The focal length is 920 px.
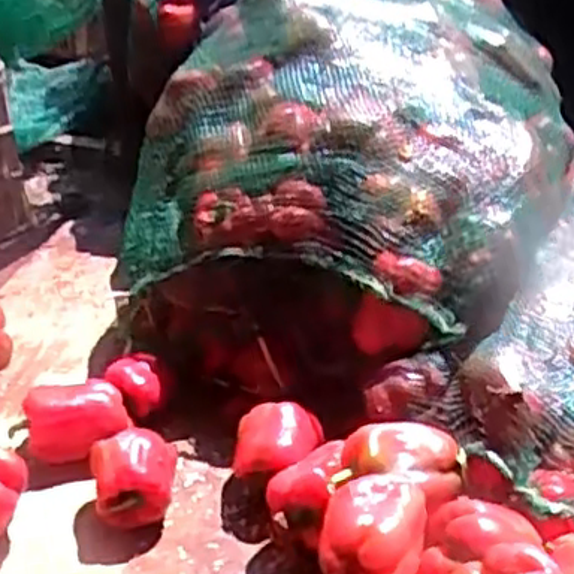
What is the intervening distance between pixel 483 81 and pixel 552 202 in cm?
18.3

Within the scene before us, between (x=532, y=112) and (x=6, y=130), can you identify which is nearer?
(x=532, y=112)

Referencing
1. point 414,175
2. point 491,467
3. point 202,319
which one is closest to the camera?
point 491,467

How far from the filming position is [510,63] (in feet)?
3.94

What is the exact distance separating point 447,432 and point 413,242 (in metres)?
0.21

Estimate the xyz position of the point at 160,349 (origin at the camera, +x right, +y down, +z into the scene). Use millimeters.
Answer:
(-166, 82, 1222)

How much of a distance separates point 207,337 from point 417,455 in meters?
0.37

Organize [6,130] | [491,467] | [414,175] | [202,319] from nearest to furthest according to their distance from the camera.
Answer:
[491,467]
[414,175]
[202,319]
[6,130]

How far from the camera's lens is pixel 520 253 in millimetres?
1027

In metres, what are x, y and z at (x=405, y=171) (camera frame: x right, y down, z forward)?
(0.135, -0.132, 1.043)

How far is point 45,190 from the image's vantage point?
178.4 centimetres

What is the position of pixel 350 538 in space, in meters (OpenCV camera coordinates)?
(0.057, 0.226, 0.816)

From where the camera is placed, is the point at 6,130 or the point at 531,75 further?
the point at 6,130

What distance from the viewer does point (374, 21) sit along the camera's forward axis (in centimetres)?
119.4

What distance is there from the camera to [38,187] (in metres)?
1.80

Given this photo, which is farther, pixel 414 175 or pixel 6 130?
pixel 6 130

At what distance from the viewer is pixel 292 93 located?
1.12 meters

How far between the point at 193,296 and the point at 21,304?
1.262 feet

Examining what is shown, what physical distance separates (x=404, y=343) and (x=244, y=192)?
261 mm

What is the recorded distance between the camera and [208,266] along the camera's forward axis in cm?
110.8

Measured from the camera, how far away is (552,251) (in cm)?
107.0

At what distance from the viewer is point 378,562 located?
804 millimetres

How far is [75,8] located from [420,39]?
2.280ft
